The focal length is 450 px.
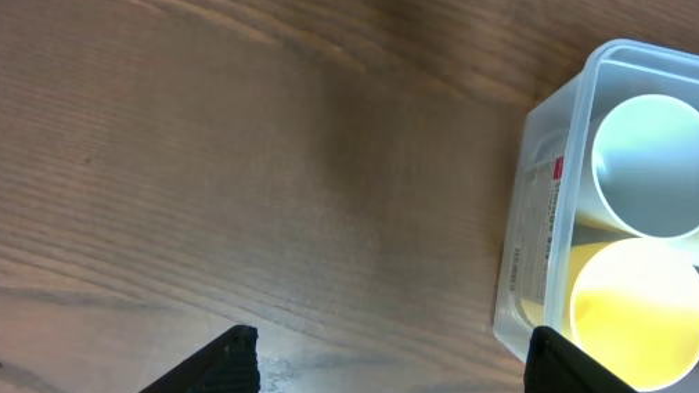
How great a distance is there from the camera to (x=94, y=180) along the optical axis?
0.952ft

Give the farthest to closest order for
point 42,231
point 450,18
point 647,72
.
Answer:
point 450,18 > point 42,231 > point 647,72

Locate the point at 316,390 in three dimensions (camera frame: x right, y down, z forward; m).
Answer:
(-0.021, 0.124, 0.290)

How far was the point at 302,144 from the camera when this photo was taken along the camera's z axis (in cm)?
29.9

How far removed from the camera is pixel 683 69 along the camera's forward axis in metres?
0.215

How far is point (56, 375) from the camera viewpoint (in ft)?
0.923

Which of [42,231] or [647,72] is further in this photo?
[42,231]

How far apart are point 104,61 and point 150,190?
0.286 ft

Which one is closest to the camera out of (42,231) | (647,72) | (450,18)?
(647,72)

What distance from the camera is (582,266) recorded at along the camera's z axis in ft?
0.694

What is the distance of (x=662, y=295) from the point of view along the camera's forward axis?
22.1 centimetres

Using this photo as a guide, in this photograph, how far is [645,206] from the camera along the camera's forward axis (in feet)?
0.775

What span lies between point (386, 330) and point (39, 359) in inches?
8.25

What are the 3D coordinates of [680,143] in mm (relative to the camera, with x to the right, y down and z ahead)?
(178, -29, 226)

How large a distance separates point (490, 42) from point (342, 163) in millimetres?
137

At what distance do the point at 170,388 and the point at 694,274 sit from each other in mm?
241

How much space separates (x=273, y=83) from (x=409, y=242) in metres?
0.138

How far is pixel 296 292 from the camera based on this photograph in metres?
0.293

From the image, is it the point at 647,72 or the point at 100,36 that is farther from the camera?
the point at 100,36

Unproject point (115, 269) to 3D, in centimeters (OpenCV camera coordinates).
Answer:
(-14.3, 4.5, 28.7)

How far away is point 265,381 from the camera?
0.946ft

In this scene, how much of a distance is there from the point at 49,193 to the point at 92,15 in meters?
0.115
